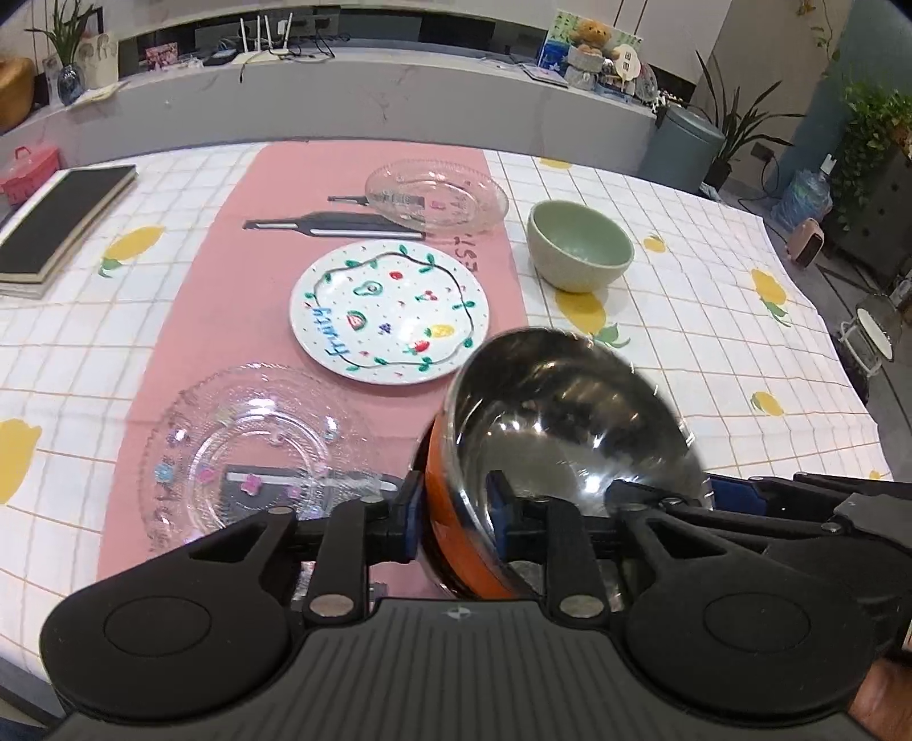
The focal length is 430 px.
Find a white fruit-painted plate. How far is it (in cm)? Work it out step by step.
Location: (391, 312)
Edges: (289, 312), (488, 312)
Size in pixels = 488 - 289 = 199 px
True size ≈ 15.0 cm
Distance from the camera = focal length × true size / size in pixels = 430 × 15.0 / 199 = 32.4 cm
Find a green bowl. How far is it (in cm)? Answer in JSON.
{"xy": [562, 256], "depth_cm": 32.4}
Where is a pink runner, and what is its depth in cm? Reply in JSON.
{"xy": [229, 314], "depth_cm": 29.6}
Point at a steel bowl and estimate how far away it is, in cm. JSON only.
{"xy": [546, 407], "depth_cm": 19.2}
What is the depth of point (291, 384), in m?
0.266
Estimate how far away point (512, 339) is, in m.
0.175
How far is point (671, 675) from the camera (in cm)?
4.1
